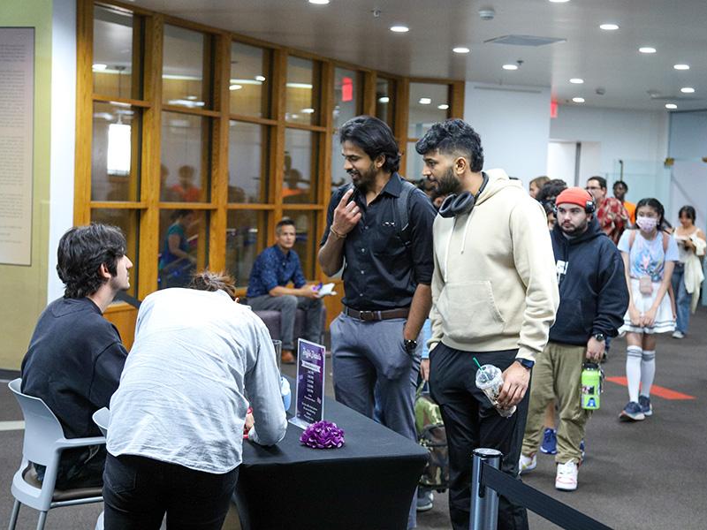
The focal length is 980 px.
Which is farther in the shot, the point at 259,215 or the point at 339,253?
the point at 259,215

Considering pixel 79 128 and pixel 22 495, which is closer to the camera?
pixel 22 495

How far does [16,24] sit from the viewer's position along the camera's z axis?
7061 millimetres

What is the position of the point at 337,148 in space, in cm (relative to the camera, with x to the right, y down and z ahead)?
(-18, -126, 1064)

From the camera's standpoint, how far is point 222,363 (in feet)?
8.15

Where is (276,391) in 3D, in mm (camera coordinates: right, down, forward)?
(-213, 349, 2696)

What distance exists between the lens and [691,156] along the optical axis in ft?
53.2

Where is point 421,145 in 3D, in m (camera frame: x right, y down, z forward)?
(0.23, -0.40, 3.25)

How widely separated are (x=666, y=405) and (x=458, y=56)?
14.5 feet

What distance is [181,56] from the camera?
327 inches

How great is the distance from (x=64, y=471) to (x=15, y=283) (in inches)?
171

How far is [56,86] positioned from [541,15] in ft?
12.2

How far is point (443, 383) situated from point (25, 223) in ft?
15.5

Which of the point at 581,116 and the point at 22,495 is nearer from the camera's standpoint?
the point at 22,495

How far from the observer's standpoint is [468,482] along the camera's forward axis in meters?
3.22

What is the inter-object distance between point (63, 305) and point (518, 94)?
10.1 m

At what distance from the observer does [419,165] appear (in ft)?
40.2

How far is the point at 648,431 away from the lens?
20.6ft

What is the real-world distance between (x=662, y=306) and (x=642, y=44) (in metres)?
3.52

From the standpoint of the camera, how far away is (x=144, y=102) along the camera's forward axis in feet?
25.5

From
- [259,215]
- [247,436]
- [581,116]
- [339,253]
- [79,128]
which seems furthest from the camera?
[581,116]

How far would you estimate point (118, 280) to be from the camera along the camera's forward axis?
10.7 ft

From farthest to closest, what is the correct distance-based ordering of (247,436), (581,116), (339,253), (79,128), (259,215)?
(581,116)
(259,215)
(79,128)
(339,253)
(247,436)
